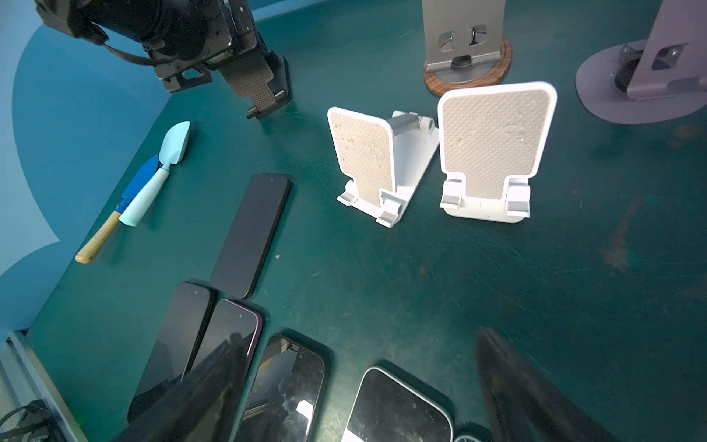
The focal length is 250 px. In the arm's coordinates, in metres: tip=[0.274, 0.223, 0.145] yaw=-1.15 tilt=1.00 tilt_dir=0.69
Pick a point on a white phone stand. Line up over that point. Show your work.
White phone stand: pixel (494, 120)
Spot straight below the gripper: (414, 342)
Offset right in the picture ≈ 0.081 m
Offset up in the picture ≈ 0.119 m
Picture right, in the arm's axes = (cos(yaw), sin(yaw)) = (cos(-1.15), sin(-1.15)) = (0.408, -0.913)
Picture up, in the arm's axes = (-sin(yaw), cos(yaw)) = (0.913, 0.408)
Move = offset right × picture right + offset up × picture up = 0.081 × (0.408, -0.913) + 0.119 × (0.913, 0.408) = (0.142, -0.025) m
New position = tip + move = (0.274, 0.223) + (0.142, -0.025) = (0.416, 0.198) m
Length of the move = √(0.142² + (-0.025)²) = 0.144 m
Lined up before the move (within 0.02 m)? 0.144 ≥ 0.02, so no
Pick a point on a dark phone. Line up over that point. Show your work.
Dark phone: pixel (241, 258)
Spot straight below the gripper: (414, 342)
Offset right in the picture ≈ -0.202 m
Offset up in the picture ≈ 0.087 m
Picture right, in the arm's axes = (cos(yaw), sin(yaw)) = (cos(-1.15), sin(-1.15)) = (0.408, -0.913)
Picture up, in the arm's axes = (-sin(yaw), cos(yaw)) = (0.913, 0.408)
Move = offset right × picture right + offset up × picture up = -0.202 × (0.408, -0.913) + 0.087 × (0.913, 0.408) = (-0.003, 0.220) m
New position = tip + move = (0.274, 0.223) + (-0.003, 0.220) = (0.271, 0.443) m
Length of the move = √((-0.003)² + 0.220²) = 0.220 m
Lined up before the move (within 0.02 m)? 0.220 ≥ 0.02, so no
